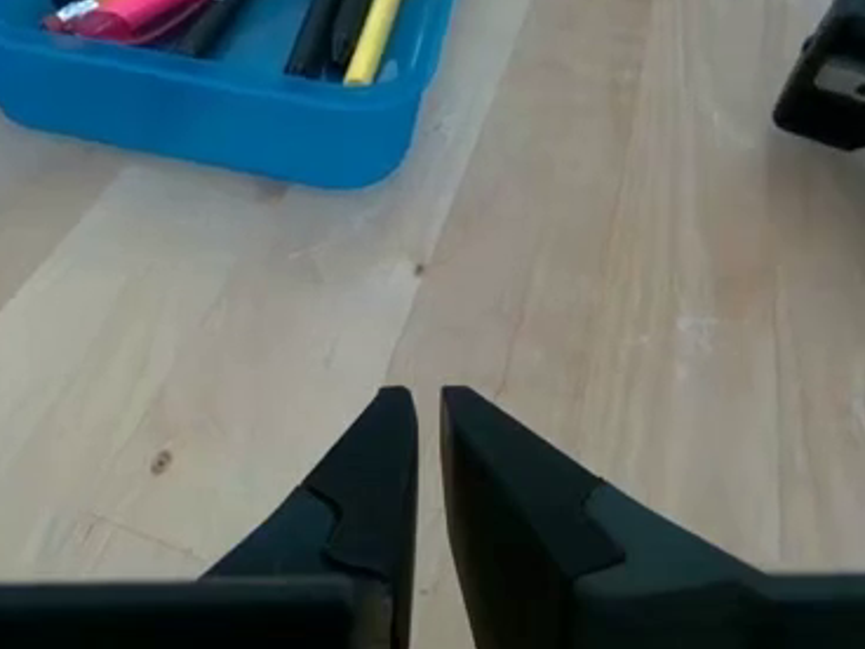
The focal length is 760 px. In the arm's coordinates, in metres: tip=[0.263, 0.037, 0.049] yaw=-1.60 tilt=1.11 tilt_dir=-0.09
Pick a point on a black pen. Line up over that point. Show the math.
Black pen: pixel (313, 38)
Spot straight below the gripper: (366, 570)
Offset right in the image ≈ -0.018 m
Offset up in the image ≈ 0.170 m
Image right, in the arm's axes = (cos(yaw), sin(yaw)) = (cos(-1.60), sin(-1.60)) = (-0.029, -1.000)
Image up, in the arm's axes = (-sin(yaw), cos(yaw)) = (1.000, -0.029)
Move = offset right · image right + offset up · image up = -0.018 · (-0.029, -1.000) + 0.170 · (1.000, -0.029) = (0.171, 0.013) m
Target = tip + move = (0.263, 0.037) + (0.171, 0.013) = (0.434, 0.050) m
Length of the move = √(0.171² + 0.013²) = 0.171 m
Already lined up (within 0.02 m)? 0.171 ≥ 0.02, so no
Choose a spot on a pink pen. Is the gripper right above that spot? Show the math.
Pink pen: pixel (121, 19)
Spot straight below the gripper: (366, 570)
Offset right in the image ≈ -0.080 m
Offset up in the image ≈ 0.166 m
Image right, in the arm's axes = (cos(yaw), sin(yaw)) = (cos(-1.60), sin(-1.60)) = (-0.029, -1.000)
Image up, in the arm's axes = (-sin(yaw), cos(yaw)) = (1.000, -0.029)
Move = offset right · image right + offset up · image up = -0.080 · (-0.029, -1.000) + 0.166 · (1.000, -0.029) = (0.168, 0.075) m
Target = tip + move = (0.263, 0.037) + (0.168, 0.075) = (0.431, 0.112) m
Length of the move = √(0.168² + 0.075²) = 0.184 m
Lined up (within 0.02 m)? 0.184 ≥ 0.02, so no
